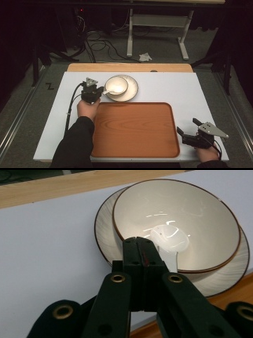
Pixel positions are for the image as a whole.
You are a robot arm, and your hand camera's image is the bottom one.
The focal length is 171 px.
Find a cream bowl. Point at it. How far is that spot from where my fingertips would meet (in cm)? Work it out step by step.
Where the fingertips would meet: pixel (134, 255), depth ≈ 11.4 cm
Cream bowl: pixel (177, 216), depth ≈ 20.2 cm
Forward = object depth − fingertip depth = 20.2 − 11.4 = 8.8 cm
Right of the fingertips ≈ 5.9 cm
Down from the fingertips ≈ -4.0 cm
Distance = √(forward² + right² + down²) = √(8.8² + 5.9² + (-4.0)²) = 11.3 cm
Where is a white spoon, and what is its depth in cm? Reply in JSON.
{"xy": [168, 236], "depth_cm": 20.4}
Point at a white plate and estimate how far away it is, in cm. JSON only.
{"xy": [224, 275], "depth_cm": 17.6}
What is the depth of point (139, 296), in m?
0.083
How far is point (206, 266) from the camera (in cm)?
16.5
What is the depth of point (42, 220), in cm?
23.9
